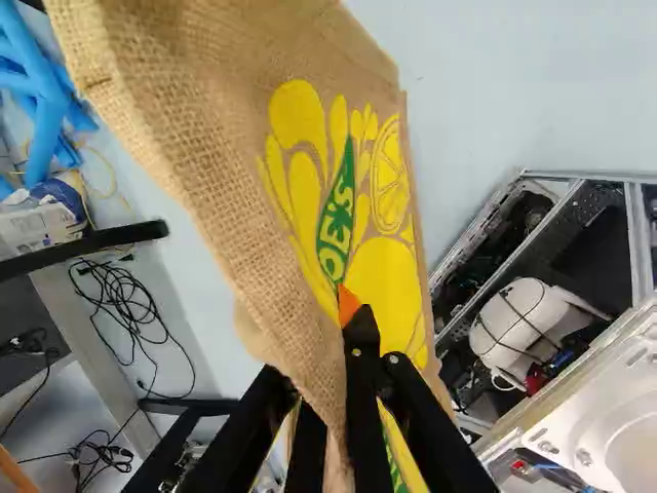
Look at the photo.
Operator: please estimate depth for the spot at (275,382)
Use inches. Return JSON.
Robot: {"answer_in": 4.4}
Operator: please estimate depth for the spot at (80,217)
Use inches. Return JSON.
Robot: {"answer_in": 35.5}
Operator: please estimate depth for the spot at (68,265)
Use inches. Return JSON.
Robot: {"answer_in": 41.8}
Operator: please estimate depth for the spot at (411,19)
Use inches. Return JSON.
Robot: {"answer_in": 24.5}
